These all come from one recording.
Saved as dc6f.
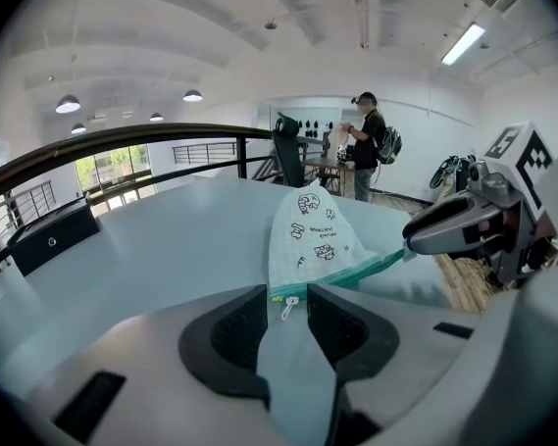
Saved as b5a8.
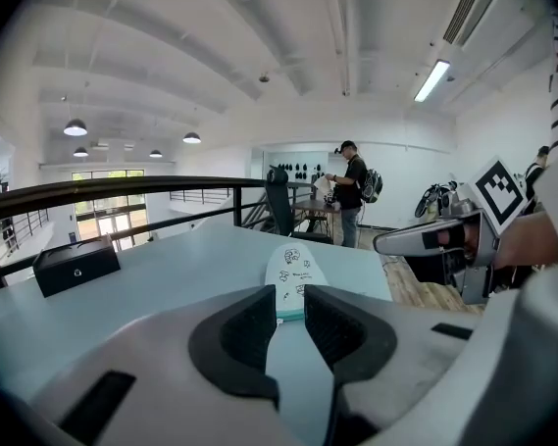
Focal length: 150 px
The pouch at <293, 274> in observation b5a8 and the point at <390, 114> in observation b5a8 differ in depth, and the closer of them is the pouch at <293, 274> in observation b5a8.
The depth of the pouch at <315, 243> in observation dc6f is 0.21 meters.
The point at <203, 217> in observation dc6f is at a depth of 0.35 meters.
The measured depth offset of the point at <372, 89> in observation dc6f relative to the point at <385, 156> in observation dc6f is 0.95 meters.
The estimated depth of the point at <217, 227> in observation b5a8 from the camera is 0.79 meters.
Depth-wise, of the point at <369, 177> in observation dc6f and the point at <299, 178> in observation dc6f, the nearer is the point at <299, 178> in observation dc6f.
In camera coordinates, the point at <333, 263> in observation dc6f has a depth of 0.19 meters.
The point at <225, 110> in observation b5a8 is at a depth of 4.46 meters.
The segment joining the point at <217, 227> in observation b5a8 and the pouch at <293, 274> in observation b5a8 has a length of 0.61 meters.
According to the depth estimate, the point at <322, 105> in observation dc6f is 4.06 meters from the camera.
